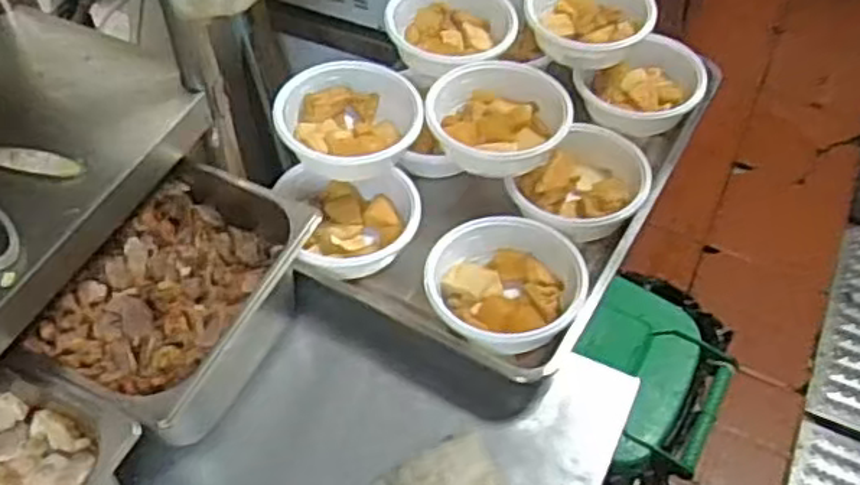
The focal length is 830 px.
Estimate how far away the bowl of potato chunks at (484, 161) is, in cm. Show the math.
Endpoints: (424, 116), (574, 116)
Actual size: about 18.1 cm
Apparent size = 574 - 424 = 150 px
Depth = focal length * actual size / apparent size = 830 * 18.1 / 150 = 100.2 cm
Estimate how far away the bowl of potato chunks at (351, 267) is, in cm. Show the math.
Endpoints: (273, 190), (418, 190)
Actual size: about 16.8 cm
Apparent size = 418 - 273 = 145 px
Depth = focal length * actual size / apparent size = 830 * 16.8 / 145 = 96.2 cm
